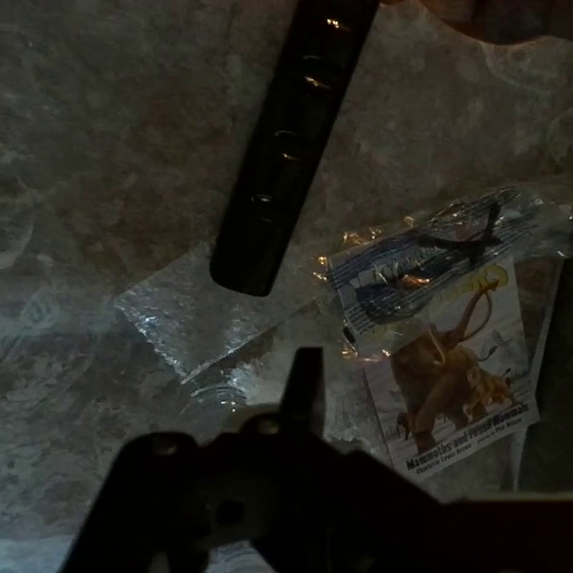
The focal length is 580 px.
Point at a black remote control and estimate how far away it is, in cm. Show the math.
Pixel: (329, 26)
Endpoints: (256, 126), (322, 151)
Apparent span = √((322 - 256)² + (151 - 126)²) = 71 px
Actual span ≈ 4.6 cm
Distance = focal length · actual span / apparent span = 580 · 4.6 / 71 = 37.6 cm
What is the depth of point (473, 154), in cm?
45.6
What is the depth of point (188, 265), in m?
0.412
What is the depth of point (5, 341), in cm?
39.6
